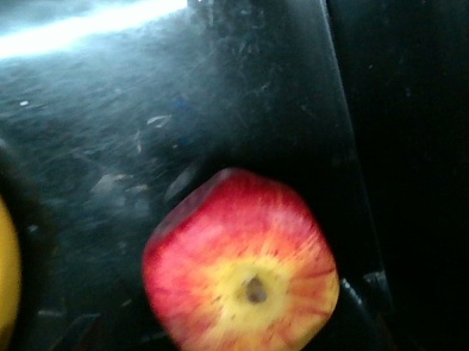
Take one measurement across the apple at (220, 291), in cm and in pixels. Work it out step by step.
True size ≈ 6.2 cm
Endpoints: (168, 333), (314, 219)
Apparent size = √((314 − 168)² + (333 − 219)²) = 185 px
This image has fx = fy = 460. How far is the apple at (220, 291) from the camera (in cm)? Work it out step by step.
Depth = focal length × true size ÷ apparent size = 460 × 6.2 ÷ 185 = 15.4 cm
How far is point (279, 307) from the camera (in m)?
0.152
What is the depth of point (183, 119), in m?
0.202
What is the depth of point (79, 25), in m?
0.189
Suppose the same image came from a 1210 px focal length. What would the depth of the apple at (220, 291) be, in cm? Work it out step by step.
Depth = focal length × true size ÷ apparent size = 1210 × 6.2 ÷ 185 = 40.6 cm
